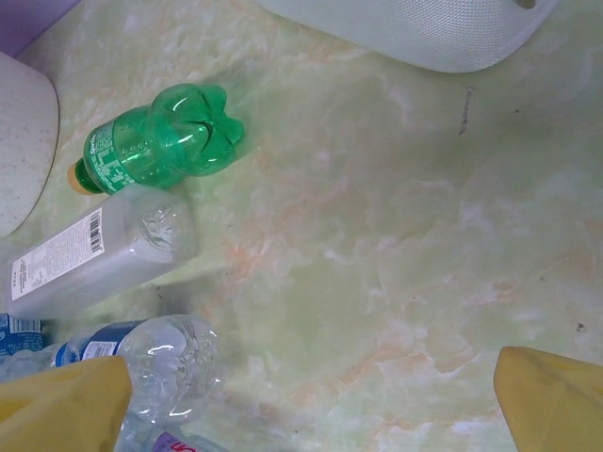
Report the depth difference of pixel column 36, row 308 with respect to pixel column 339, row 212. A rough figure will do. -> About 7 centimeters.
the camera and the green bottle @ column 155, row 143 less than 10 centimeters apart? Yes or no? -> No
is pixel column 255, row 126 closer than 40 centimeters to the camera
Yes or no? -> Yes
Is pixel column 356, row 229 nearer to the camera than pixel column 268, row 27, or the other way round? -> pixel column 356, row 229
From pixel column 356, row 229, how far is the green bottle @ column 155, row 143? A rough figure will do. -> Just about 14 centimeters.
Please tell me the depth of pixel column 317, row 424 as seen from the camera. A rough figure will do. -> Somewhere near 21 centimeters.
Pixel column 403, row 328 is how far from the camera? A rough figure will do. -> The camera is 19 centimeters from pixel column 403, row 328.
